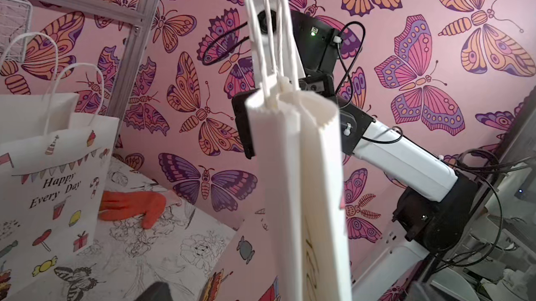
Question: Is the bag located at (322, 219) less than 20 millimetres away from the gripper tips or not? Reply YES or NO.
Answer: NO

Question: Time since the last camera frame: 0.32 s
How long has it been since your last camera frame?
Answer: 0.32 s

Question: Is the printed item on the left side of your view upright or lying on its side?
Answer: Upright

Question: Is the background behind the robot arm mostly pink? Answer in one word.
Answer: Yes

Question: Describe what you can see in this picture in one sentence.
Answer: A white paper bag seen edge-on hangs in front of a white and black robot arm, with another white bag reading "Happy Every Day" on the left, an orange object on a surface with line drawings, and pink butterfly wallpaper behind.

